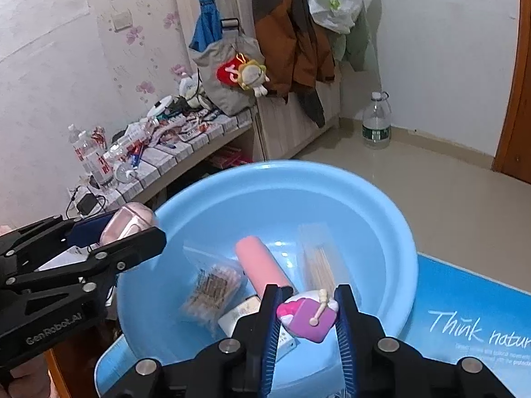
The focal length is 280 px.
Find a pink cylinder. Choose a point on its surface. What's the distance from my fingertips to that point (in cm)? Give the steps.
Where the fingertips would meet: pixel (308, 295), depth ≈ 12.9 cm
Pink cylinder: pixel (260, 264), depth ≈ 28.4 cm
Forward = object depth − fingertip depth = 28.4 − 12.9 = 15.5 cm
Right of the fingertips ≈ -4.9 cm
Down from the fingertips ≈ 1.1 cm
Total distance = √(forward² + right² + down²) = √(15.5² + (-4.9)² + 1.1²) = 16.3 cm
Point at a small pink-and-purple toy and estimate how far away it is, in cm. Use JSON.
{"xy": [306, 315], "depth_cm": 9.4}
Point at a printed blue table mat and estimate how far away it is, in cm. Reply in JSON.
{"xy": [488, 340], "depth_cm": 21.9}
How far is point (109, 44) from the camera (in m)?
0.752
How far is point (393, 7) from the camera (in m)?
1.055
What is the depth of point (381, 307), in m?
0.188
